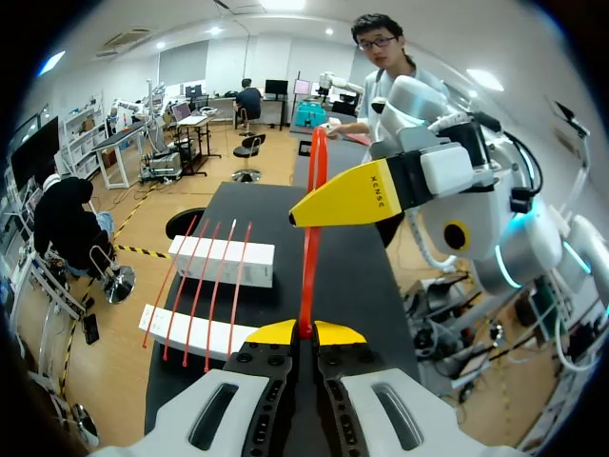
### camera to the thin red strap at (x=311, y=239) distance pls
(in feet)
0.3 ft, roughly.

### camera to the point at (x=168, y=91) distance pls
(in feet)
11.1 ft, roughly.

### camera to the point at (x=147, y=189) distance pls
(in feet)
6.5 ft, roughly.

